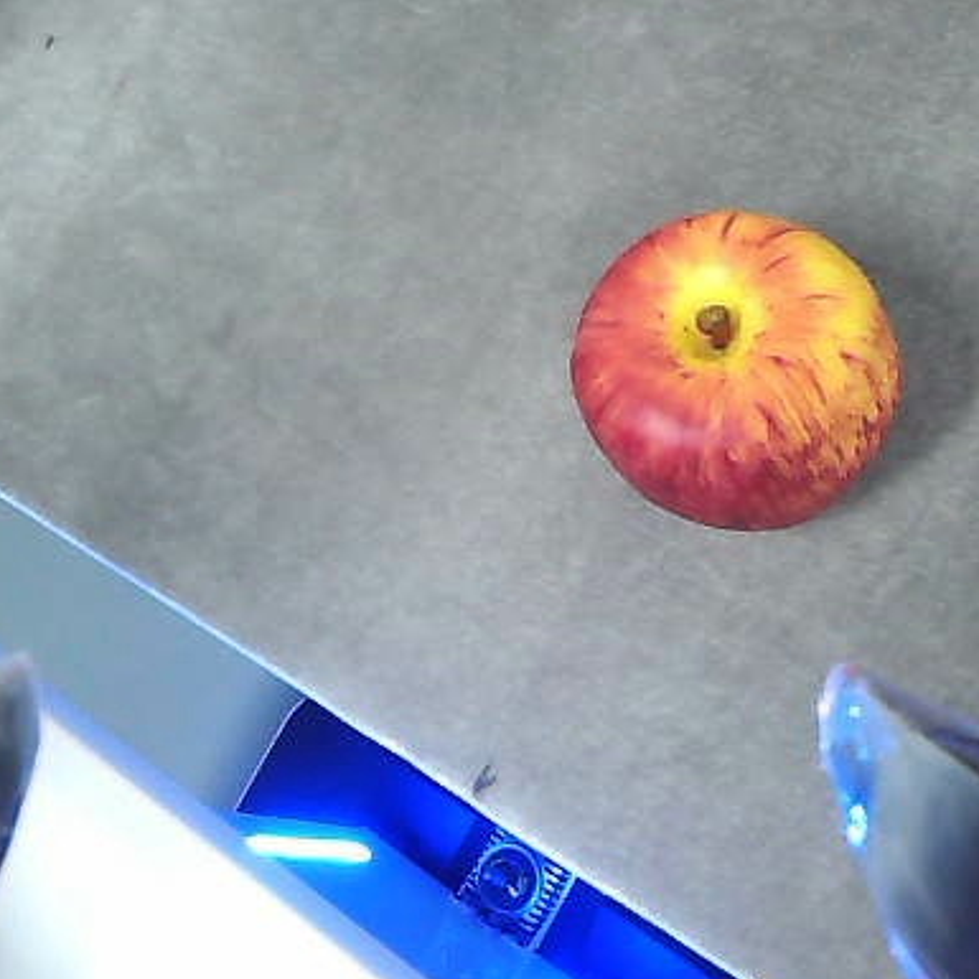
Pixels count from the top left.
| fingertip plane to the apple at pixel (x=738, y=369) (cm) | 12 |
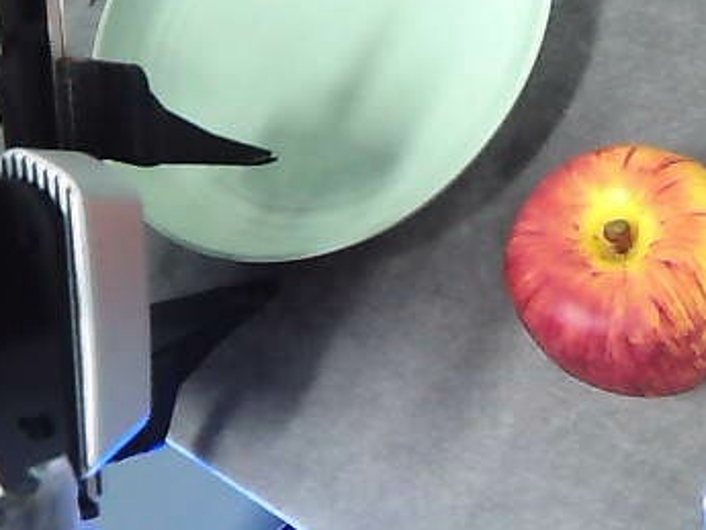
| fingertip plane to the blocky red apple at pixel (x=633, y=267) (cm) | 12 |
